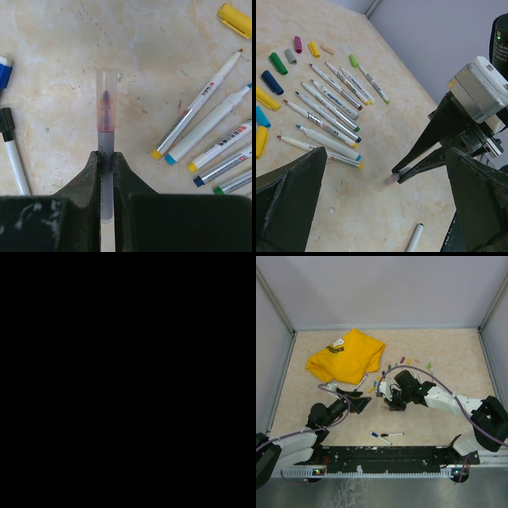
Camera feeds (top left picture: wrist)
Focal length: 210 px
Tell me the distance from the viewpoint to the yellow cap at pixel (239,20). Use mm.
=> 195 millimeters.
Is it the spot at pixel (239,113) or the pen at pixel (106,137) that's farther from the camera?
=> The spot at pixel (239,113).
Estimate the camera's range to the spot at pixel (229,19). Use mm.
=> 196 millimeters.
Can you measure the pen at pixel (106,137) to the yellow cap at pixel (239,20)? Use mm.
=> 167 millimeters.
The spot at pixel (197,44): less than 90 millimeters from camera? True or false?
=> False.
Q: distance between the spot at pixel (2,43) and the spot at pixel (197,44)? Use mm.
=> 192 millimeters.
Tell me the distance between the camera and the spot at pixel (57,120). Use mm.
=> 211 millimeters.
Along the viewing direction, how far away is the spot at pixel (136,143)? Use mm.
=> 216 millimeters.
